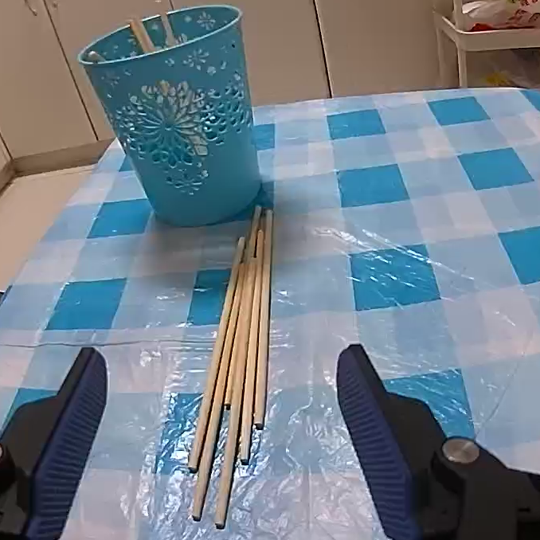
The blue perforated basket seen at column 177, row 104 would fall on which page of a book spread, left or right, if the image is printed mirrored? Right.
Measuring x from the photo's centre, increasing to the left, is the blue perforated basket seen at column 177, row 104's horizontal error positive or negative? Positive.
